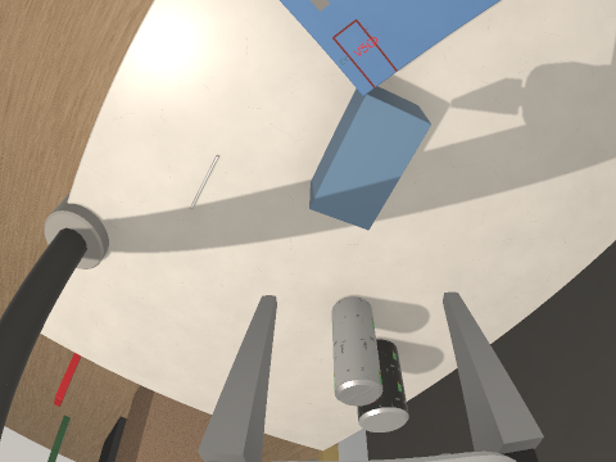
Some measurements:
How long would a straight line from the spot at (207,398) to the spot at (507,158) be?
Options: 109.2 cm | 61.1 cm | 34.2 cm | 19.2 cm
61.1 cm

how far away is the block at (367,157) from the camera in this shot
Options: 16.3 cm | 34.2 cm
34.2 cm

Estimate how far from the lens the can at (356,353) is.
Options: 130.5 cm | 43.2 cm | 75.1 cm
43.2 cm

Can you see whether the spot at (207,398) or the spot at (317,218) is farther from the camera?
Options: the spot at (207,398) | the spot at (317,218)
the spot at (207,398)

